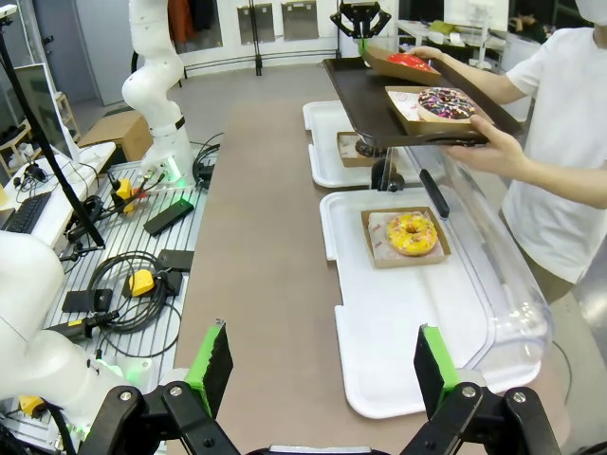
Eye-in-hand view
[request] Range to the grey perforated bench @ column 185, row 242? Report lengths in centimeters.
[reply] 89.0 centimeters
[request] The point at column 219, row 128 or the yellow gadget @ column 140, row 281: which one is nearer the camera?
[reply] the yellow gadget @ column 140, row 281
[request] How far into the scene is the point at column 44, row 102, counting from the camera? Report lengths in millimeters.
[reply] 819 millimeters
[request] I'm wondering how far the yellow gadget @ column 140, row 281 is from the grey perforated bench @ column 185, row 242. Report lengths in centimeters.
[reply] 18.1 centimeters
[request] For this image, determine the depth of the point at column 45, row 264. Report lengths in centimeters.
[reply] 36.2 centimeters
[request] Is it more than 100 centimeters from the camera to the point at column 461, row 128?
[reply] no
